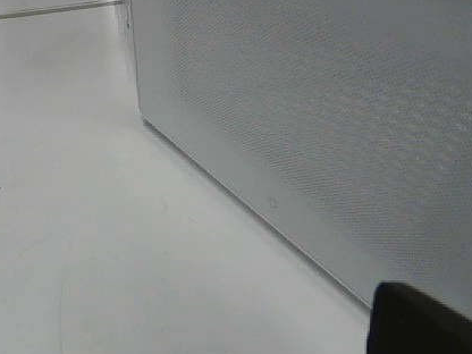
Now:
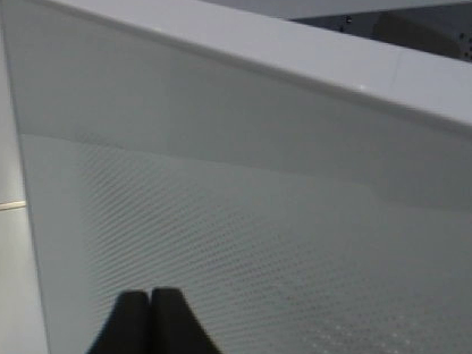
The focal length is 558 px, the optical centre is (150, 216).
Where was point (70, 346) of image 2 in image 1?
[155, 80]
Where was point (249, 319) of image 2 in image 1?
[254, 29]
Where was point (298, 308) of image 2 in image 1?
[276, 15]
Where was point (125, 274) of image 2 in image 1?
[191, 16]
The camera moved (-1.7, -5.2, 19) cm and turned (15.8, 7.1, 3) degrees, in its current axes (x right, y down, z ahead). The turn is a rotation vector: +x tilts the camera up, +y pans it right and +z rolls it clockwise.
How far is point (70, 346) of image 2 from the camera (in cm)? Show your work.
In image 1: (155, 80)
Lens distortion: small
Without the rotation = (155, 80) rotated by (-15.8, -7.1, -3) degrees = (83, 238)
Disparity in y = 238 − 346 = -108 px
Pixels from centre = 238 − 216 = 22 px
Depth = (focal length × move down − pixels from centre × move ahead) ÷ disparity = (558 × (-5.2) − 22 × 19) ÷ (-108) = (-2901.6 − 418) ÷ (-108) = -3319.6 ÷ (-108) = 30.7 cm
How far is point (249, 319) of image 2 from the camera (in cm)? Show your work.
In image 1: (254, 29)
Lens distortion: small
Without the rotation = (254, 29) rotated by (-15.8, -7.1, -3) degrees = (175, 188)
Disparity in y = 188 − 319 = -131 px
Pixels from centre = 188 − 216 = -28 px
Depth = (focal length × move down − pixels from centre × move ahead) ÷ disparity = (558 × (-5.2) − (-28) × 19) ÷ (-131) = (-2901.6 − (-532)) ÷ (-131) = -2369.6 ÷ (-131) = 18.1 cm
